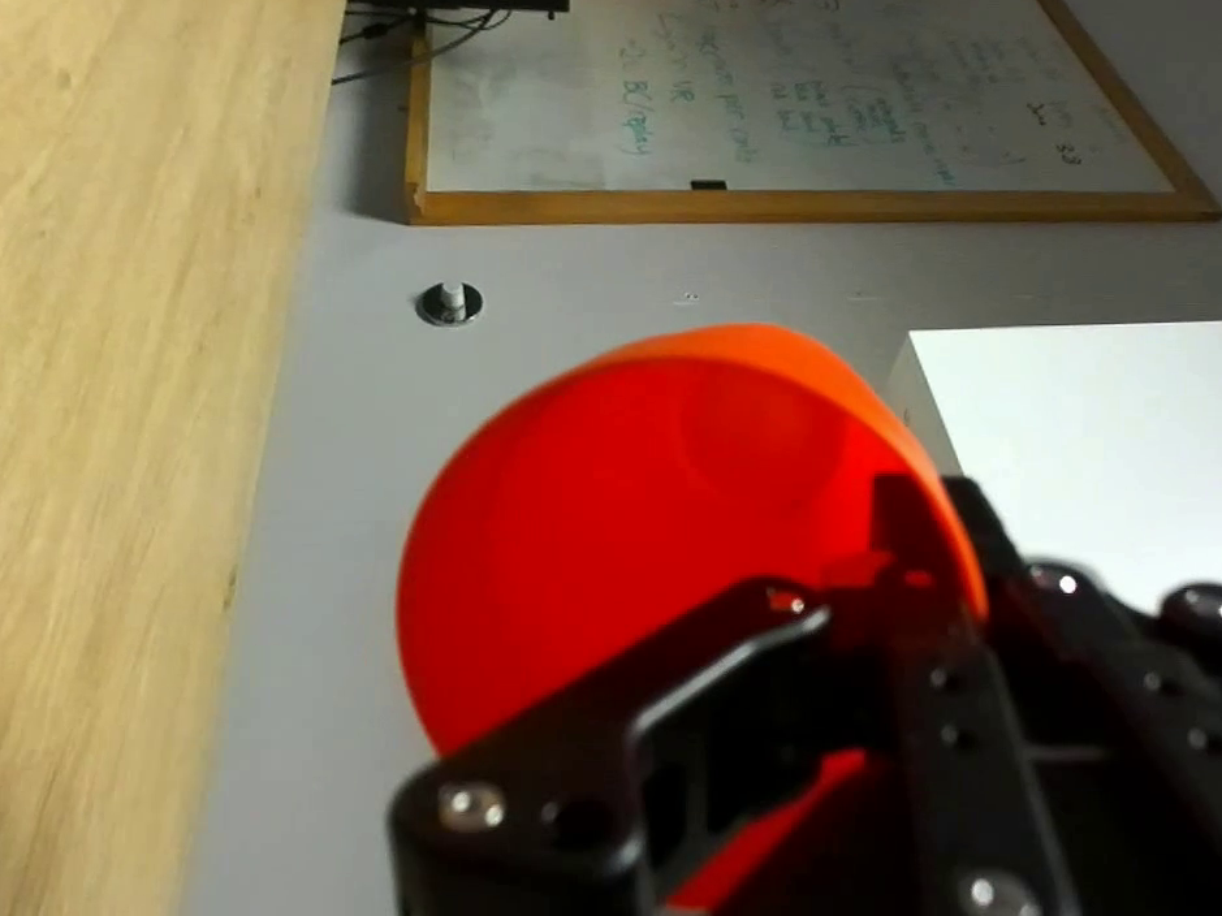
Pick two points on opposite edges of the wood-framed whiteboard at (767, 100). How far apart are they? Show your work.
Real span ~ 102.1 cm
Edge pixels: (408, 102), (1136, 98)
Apparent span = sqrt((1136 - 408)**2 + (102 - 98)**2) = 728 px
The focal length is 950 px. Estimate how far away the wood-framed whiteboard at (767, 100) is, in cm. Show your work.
Depth = focal length * real span / apparent span = 950 * 102.1 / 728 = 133.2 cm
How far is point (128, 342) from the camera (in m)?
0.410
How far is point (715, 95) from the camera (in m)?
1.328
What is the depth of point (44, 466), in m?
0.332
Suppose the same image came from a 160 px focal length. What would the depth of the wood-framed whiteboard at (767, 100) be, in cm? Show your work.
Depth = focal length * real span / apparent span = 160 * 102.1 / 728 = 22.4 cm
